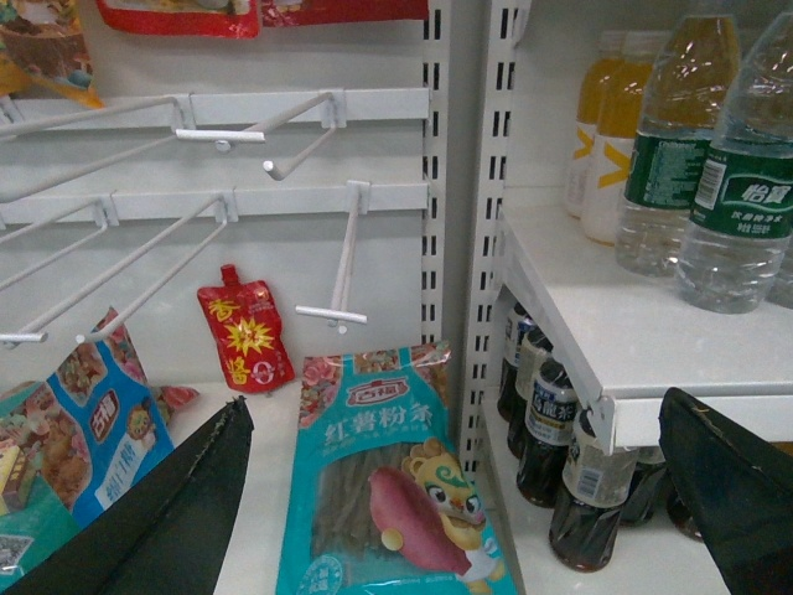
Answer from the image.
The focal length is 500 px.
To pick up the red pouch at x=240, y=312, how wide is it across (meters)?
approx. 0.085 meters
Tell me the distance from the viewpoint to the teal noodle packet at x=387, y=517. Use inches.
approx. 17.5 inches
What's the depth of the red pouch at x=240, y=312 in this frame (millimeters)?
approx. 625 millimeters
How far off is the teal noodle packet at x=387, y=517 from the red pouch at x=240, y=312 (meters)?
approx. 0.320 meters
